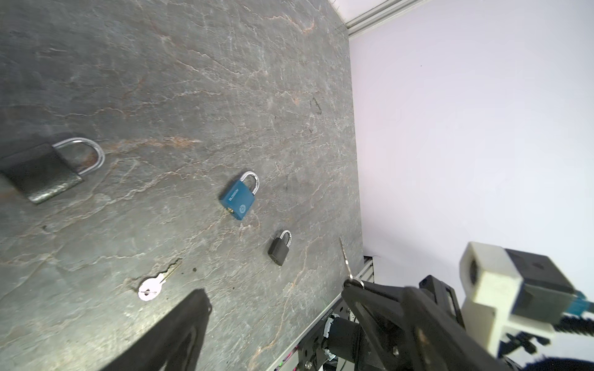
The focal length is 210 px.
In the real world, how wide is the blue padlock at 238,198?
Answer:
0.036 m
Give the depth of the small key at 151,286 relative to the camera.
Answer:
0.196 m
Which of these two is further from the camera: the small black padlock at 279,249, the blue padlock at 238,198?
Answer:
the small black padlock
